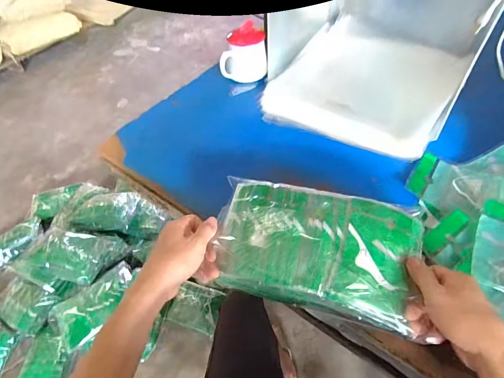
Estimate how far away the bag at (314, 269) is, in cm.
41.1
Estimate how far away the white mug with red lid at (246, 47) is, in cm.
73.3
